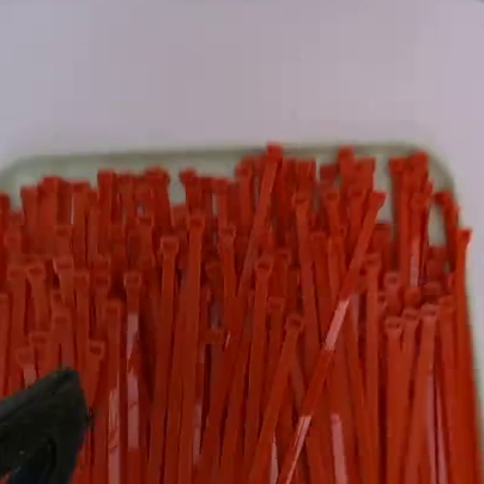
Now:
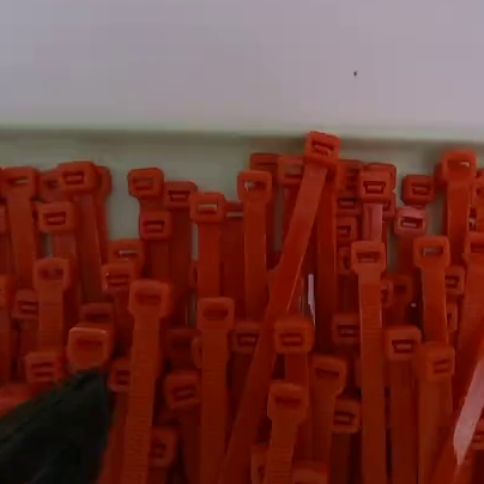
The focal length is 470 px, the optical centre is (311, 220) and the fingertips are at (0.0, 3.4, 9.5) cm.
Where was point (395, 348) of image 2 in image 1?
[314, 241]
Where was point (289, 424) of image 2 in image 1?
[265, 276]
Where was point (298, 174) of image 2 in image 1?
[264, 165]
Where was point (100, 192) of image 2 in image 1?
[165, 182]
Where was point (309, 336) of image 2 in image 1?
[273, 239]
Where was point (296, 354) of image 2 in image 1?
[266, 245]
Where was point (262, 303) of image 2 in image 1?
[250, 229]
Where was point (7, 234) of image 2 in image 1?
[121, 205]
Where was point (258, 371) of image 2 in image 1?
[249, 258]
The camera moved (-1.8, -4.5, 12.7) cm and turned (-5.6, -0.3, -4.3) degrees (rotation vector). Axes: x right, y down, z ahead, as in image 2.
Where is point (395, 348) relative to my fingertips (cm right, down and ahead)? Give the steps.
Match in image 1: (314, 241)
Lens distortion: small
Without the rotation = (314, 241) rotated by (5.6, 0.3, 4.3) degrees = (317, 195)
Shift in y = 195 - 348 = -153 px
Pixels from centre = 195 - 220 = -25 px
Depth = (focal length · move down - pixels from centre · move ahead) / shift = (470 · (-4.5) - (-25) · 12.7) / (-153) = (-2115 - (-317.5)) / (-153) = -1797.5 / (-153) = 11.7 cm
Right of the camera = (x - centre x) · depth / focal length = (395 - 311) · 11.7 / 470 = 2.1 cm
Down from the camera = (y - centre y) · depth / focal length = (348 - 220) · 11.7 / 470 = 3.2 cm
From the fingertips = (right, down, depth) - fingertips = (2.1, 3.2, 11.7) - (0.0, 3.4, 9.5) = (2.1, -0.2, 2.2) cm
If I closed now, would that point be between the fingertips? no
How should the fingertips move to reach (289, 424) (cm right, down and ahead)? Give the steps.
Match in image 1: (265, 276)
Lens distortion: small
Without the rotation = (265, 276) rotated by (5.6, 0.3, 4.3) degrees = (265, 226)
Shift in y = 226 - 424 = -198 px
Pixels from centre = 226 - 220 = 6 px
Depth = (focal length · move down - pixels from centre · move ahead) / shift = (470 · (-4.5) - 6 · 12.7) / (-198) = (-2115 - 76.2) / (-198) = -2191.2 / (-198) = 11.1 cm
Right of the camera = (x - centre x) · depth / focal length = (289 - 311) · 11.1 / 470 = -0.5 cm
Down from the camera = (y - centre y) · depth / focal length = (424 - 220) · 11.1 / 470 = 4.8 cm
From the fingertips = (right, down, depth) - fingertips = (-0.5, 4.8, 11.1) - (0.0, 3.4, 9.5) = (-0.5, 1.4, 1.6) cm
If I closed now, would that point be between the fingertips? no
